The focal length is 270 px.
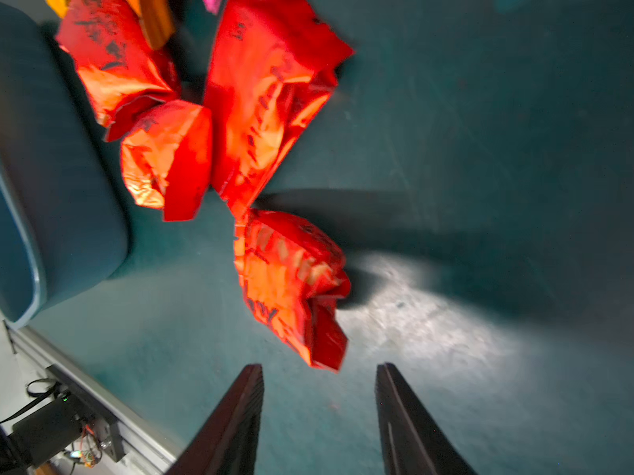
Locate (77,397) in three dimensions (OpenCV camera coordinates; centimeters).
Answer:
(-32.3, 20.1, 34.4)

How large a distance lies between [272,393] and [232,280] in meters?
0.079

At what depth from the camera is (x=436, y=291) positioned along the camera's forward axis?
123 mm

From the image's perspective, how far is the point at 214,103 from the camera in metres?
0.133

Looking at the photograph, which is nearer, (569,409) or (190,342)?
(569,409)

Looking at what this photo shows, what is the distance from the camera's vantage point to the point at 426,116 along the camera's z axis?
0.110m

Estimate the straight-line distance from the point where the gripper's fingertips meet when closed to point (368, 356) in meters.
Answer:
0.060

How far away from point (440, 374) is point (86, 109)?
12.28 inches

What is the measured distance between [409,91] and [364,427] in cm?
16.6

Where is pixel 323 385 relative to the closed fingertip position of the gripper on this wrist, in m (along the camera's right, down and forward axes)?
(0.008, 0.034, 0.069)

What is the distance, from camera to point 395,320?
0.134m

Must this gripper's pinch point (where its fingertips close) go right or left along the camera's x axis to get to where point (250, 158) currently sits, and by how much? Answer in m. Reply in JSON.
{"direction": "left", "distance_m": 0.029}

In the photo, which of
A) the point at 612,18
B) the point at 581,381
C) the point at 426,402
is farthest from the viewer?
the point at 426,402

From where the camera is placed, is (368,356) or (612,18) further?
(368,356)

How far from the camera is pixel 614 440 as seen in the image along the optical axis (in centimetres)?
10.6

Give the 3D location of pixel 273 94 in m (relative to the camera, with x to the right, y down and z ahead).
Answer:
(-0.019, -0.058, 0.115)

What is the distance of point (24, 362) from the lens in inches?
19.42

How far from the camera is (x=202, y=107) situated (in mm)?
126

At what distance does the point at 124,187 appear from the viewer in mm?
215

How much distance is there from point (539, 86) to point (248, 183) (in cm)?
12.2

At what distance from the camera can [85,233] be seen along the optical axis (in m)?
0.192

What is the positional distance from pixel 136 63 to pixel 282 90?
0.292 feet

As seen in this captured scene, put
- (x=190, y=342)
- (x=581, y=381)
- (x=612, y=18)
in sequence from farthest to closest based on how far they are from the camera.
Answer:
(x=190, y=342), (x=581, y=381), (x=612, y=18)

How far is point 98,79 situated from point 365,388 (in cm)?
21.5

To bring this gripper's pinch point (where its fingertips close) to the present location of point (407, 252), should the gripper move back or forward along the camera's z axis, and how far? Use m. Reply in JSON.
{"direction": "forward", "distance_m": 0.029}

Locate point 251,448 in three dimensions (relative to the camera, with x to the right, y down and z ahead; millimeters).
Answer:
(-22, 66, 88)

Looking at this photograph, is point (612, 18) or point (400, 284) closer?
point (612, 18)
